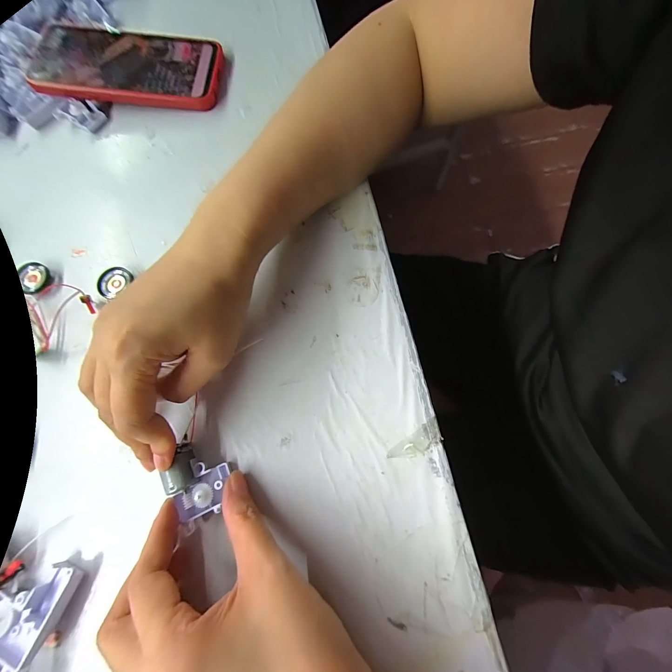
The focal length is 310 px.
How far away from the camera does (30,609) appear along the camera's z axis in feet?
0.59

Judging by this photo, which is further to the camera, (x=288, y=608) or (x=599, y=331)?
(x=599, y=331)

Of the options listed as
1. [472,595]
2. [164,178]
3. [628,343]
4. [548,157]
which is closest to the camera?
[472,595]

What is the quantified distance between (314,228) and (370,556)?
0.758 ft

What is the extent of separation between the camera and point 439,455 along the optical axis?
0.20 metres

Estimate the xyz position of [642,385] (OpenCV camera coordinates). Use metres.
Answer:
(0.188, 0.030, 0.189)

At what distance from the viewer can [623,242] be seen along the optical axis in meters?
0.19

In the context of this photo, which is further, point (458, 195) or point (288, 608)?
point (458, 195)

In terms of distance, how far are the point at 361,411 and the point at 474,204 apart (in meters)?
1.12

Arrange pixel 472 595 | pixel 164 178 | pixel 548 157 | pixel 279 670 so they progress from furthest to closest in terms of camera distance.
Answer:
1. pixel 548 157
2. pixel 164 178
3. pixel 472 595
4. pixel 279 670

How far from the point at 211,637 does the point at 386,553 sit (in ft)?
0.32

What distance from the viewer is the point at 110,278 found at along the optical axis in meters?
0.24

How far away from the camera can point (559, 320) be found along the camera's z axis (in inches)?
9.11

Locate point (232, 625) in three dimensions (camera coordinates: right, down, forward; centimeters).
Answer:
(-4.6, 12.8, 13.6)

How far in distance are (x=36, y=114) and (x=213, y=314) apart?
0.32 metres

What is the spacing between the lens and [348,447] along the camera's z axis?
20.0 cm

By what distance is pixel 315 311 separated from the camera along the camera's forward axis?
0.754ft

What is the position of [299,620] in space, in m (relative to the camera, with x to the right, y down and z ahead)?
(-0.017, 0.128, 0.138)

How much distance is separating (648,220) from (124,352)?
0.29 m

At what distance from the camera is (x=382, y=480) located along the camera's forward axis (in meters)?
0.19

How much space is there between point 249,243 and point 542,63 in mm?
209

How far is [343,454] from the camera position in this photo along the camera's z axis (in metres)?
0.20

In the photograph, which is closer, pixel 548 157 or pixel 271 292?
pixel 271 292
